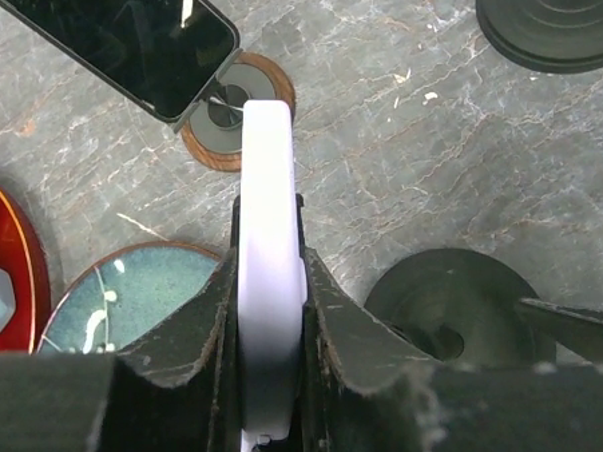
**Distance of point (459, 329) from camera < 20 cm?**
Nope.

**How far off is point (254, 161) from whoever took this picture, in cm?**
12.2 cm.

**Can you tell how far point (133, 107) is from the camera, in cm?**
42.7 cm.

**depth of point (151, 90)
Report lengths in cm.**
31.1 cm.

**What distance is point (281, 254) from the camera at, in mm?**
109 mm.

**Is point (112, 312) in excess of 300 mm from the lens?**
Yep.

